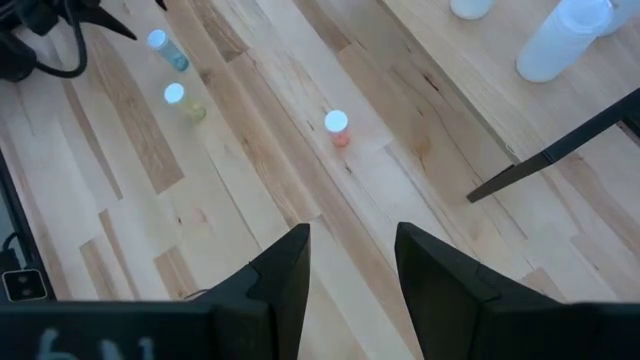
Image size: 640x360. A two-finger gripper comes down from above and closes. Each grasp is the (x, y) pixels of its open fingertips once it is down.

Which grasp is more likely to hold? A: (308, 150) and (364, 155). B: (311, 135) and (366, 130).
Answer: B

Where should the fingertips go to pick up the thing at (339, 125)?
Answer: [[319, 136], [357, 126]]

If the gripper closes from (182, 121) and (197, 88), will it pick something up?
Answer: Yes

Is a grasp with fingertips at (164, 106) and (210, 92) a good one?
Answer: Yes

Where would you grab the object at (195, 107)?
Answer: [[175, 117], [198, 90]]

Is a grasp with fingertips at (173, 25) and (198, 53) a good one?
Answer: No

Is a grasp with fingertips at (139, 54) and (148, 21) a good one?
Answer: No

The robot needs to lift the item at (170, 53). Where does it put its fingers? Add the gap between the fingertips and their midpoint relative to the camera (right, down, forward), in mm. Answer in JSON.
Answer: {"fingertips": [[158, 64], [182, 41]], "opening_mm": 46, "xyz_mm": [-214, -181, 452]}

